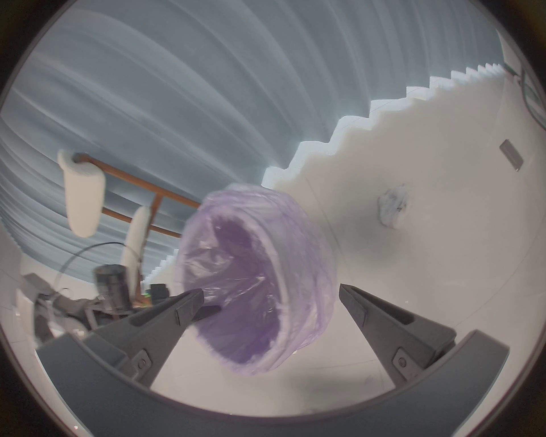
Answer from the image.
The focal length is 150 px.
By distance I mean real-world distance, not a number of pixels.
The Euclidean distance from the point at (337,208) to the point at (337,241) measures 11 cm.
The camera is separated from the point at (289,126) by 54 cm.
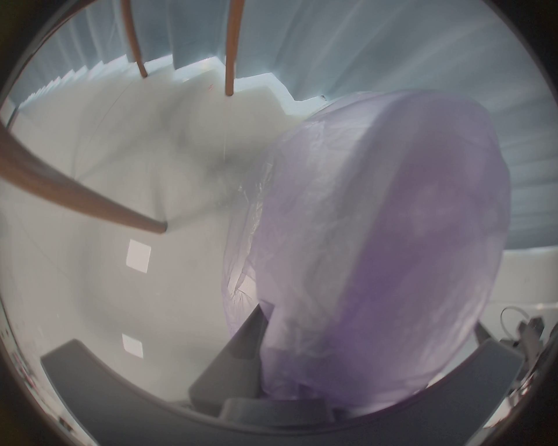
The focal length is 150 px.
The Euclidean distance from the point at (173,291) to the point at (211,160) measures 33 cm.
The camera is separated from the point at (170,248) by 30 cm.
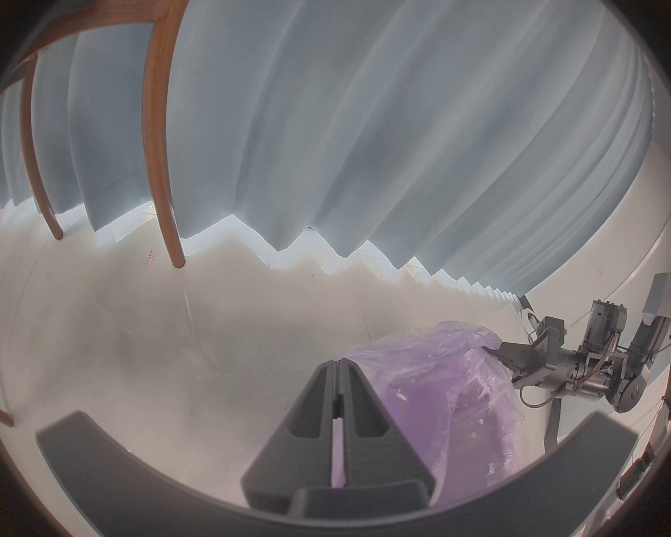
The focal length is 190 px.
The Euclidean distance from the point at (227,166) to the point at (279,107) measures 15 cm.
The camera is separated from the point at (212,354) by 25 cm.
